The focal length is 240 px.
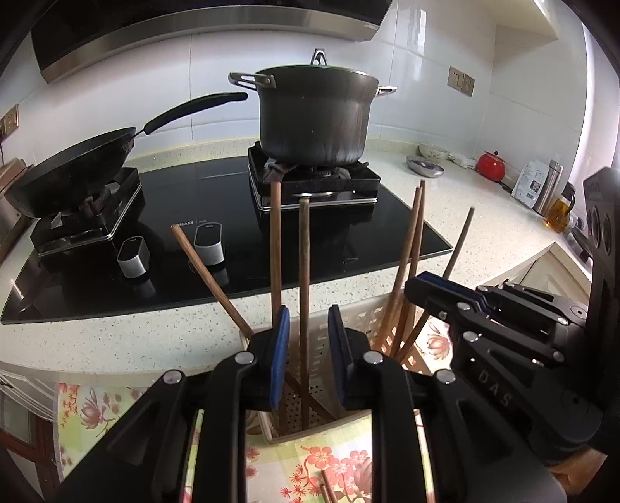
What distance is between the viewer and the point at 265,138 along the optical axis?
34.3cm

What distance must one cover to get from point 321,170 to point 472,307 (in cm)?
31.4

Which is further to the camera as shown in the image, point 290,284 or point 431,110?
point 431,110

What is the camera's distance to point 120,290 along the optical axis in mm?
218

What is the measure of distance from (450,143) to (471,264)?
2.593ft

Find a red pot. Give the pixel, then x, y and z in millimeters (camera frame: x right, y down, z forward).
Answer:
(491,166), at (753, -366, 723)

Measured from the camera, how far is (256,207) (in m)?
0.37

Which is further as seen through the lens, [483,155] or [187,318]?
[483,155]

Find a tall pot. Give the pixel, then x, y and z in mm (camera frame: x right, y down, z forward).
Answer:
(314, 115), at (8, -191, 290)

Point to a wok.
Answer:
(74, 166)

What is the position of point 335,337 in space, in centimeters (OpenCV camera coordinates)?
(1.1, 3.5, 9.6)

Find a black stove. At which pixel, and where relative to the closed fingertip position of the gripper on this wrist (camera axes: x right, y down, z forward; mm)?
(217, 231), offset (-103, -61, 125)

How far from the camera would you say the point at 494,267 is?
314 mm

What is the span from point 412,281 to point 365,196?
0.28 m

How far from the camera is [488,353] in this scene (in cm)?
7.1

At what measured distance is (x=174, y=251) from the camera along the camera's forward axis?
27.7 centimetres

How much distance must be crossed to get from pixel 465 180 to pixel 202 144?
83.1 cm

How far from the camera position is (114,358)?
0.527 ft

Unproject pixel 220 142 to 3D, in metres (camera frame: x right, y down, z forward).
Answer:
(-0.246, -0.312, 0.580)

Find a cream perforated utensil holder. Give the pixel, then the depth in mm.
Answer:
(316, 341), 172 mm

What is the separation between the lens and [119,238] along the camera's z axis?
0.29 metres
